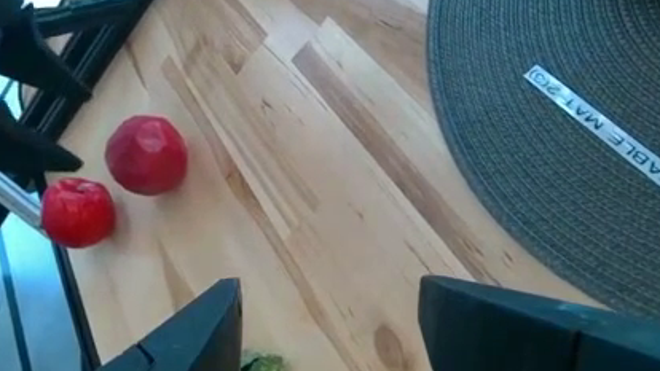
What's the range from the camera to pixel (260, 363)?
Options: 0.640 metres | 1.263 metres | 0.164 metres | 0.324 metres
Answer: 0.324 metres
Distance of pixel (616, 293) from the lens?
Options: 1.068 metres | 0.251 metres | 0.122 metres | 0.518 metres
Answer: 0.251 metres
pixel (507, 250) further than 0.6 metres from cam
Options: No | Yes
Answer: No
